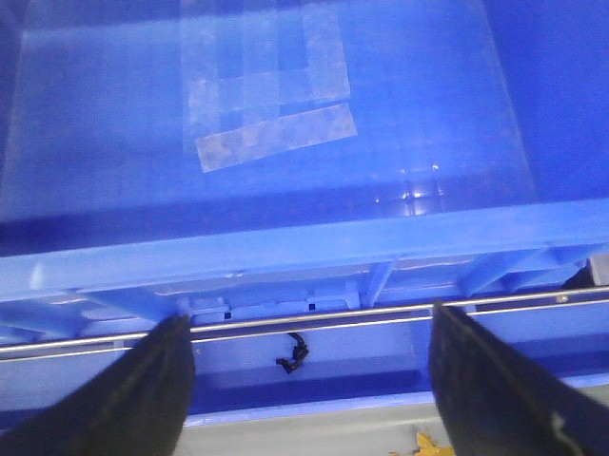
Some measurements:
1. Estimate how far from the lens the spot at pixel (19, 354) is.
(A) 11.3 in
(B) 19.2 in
A
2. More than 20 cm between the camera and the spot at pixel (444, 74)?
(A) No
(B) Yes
B
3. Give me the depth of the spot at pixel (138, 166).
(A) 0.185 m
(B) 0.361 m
B
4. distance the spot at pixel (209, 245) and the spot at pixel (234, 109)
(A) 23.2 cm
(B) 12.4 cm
A
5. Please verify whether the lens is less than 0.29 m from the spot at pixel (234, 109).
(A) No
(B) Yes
A
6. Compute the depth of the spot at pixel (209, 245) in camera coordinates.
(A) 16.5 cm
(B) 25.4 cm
A
